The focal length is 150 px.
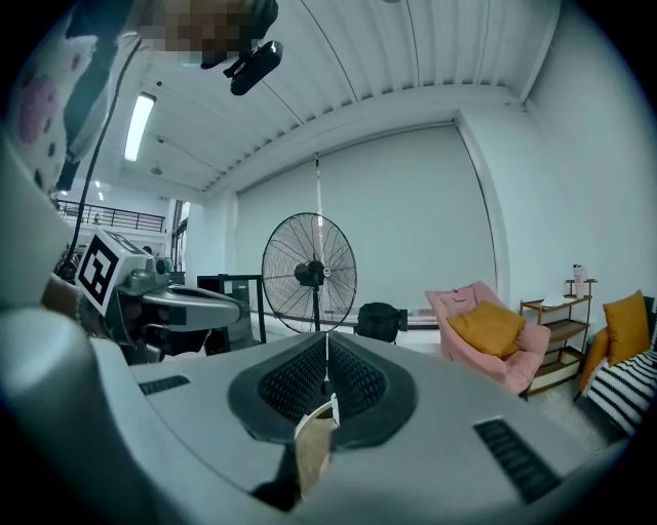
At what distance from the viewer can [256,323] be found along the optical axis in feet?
4.43

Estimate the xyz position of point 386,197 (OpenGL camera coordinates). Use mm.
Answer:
(574, 623, -1458)

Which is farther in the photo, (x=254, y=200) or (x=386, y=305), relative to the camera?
(x=254, y=200)

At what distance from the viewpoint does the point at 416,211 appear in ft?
4.38

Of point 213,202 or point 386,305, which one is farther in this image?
point 213,202

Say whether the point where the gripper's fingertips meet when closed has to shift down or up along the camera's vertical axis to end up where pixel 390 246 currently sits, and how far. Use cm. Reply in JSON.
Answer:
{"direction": "up", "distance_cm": 17.3}

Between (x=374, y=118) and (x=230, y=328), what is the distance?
250.6cm

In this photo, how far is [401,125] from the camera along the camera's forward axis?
4.381 feet

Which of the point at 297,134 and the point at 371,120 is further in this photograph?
the point at 297,134

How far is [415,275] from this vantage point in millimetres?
1331

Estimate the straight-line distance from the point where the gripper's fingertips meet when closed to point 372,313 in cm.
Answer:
134.4

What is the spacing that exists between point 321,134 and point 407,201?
1239 mm

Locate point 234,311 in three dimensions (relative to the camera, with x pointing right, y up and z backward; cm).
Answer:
(-11.0, -6.0, -15.9)

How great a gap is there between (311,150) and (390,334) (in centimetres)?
225.2

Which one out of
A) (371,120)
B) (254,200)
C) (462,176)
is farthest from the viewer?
(254,200)

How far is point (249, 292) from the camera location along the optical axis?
1321mm

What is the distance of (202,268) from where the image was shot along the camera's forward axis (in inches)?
99.06

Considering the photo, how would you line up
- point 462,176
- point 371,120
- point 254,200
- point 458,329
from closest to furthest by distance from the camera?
point 458,329 → point 462,176 → point 371,120 → point 254,200

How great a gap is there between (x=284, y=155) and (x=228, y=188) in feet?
4.16

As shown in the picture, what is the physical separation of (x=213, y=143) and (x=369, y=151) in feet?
6.86

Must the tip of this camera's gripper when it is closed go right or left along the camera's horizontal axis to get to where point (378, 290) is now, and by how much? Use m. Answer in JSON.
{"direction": "right", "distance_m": 0.482}

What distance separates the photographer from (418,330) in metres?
1.33

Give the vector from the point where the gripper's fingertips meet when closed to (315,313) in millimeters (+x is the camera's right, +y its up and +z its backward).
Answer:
(-89, -325, -938)

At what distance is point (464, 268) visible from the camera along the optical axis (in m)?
1.14

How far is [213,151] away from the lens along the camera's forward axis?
1.68 metres

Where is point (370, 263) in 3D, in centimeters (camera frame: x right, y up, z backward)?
(40.1, -3.9, -150.8)

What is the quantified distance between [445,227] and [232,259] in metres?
2.88
